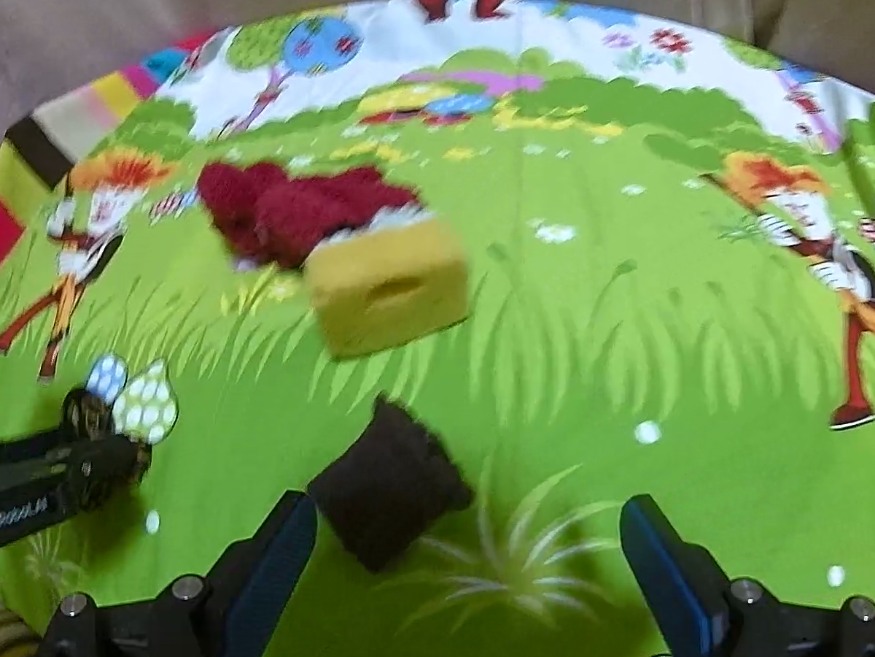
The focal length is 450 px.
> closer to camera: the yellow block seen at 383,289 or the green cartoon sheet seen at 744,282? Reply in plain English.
The yellow block is nearer.
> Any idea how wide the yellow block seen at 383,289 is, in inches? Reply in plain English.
I'd say 2.5 in.
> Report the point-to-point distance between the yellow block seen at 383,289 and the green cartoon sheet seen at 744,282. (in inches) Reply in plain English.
Roughly 7.9 in.
